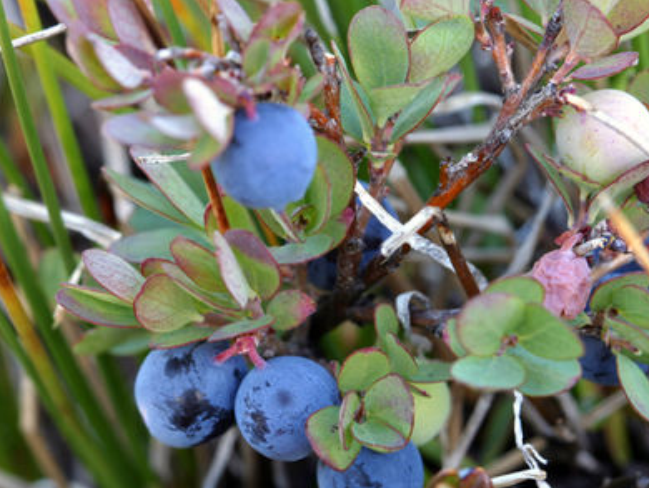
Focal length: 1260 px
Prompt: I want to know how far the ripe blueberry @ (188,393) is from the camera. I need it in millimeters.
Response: Somewhere near 92 mm.

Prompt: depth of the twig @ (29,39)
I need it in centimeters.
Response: It's roughly 10.0 cm from the lens.

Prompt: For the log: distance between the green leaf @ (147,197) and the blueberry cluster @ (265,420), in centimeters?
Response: 2.1 cm

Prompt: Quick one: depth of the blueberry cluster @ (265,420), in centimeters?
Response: Roughly 8.9 cm from the viewpoint.

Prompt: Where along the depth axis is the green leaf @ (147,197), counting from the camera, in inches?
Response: The green leaf @ (147,197) sits about 3.8 in away.

